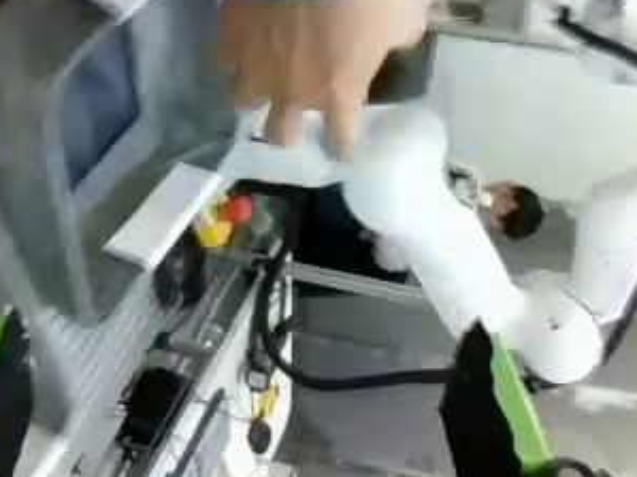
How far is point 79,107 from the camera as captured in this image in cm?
55.6

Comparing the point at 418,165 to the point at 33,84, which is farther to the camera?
the point at 418,165

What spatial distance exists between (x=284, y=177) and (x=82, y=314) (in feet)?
1.702

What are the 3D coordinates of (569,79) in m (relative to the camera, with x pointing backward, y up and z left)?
(-2.867, 0.587, -0.992)

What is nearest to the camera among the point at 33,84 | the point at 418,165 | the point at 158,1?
the point at 33,84

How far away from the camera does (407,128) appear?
0.907 meters

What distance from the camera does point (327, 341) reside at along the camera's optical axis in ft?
9.901

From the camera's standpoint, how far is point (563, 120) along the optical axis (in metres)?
2.983

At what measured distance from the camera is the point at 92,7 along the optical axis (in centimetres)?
41.9

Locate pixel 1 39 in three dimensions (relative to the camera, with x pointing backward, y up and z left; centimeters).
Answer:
(-38.7, 10.9, 17.2)

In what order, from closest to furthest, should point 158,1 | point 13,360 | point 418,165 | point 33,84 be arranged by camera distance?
point 13,360, point 33,84, point 158,1, point 418,165

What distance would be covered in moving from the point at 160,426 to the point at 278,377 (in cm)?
41.9

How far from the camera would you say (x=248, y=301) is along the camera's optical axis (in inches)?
49.52

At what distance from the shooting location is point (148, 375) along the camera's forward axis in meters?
1.110

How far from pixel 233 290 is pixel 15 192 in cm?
84.4

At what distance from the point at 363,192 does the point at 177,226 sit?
1.229 feet

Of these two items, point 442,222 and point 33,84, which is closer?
point 33,84

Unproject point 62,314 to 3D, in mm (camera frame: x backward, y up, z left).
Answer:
(-482, -51, 164)

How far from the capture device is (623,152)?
2.998 m

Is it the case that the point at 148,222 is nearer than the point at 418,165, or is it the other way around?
the point at 148,222

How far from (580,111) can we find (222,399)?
2250mm

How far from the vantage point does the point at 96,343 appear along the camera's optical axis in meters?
0.906

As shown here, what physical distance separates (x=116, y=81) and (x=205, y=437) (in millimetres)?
692
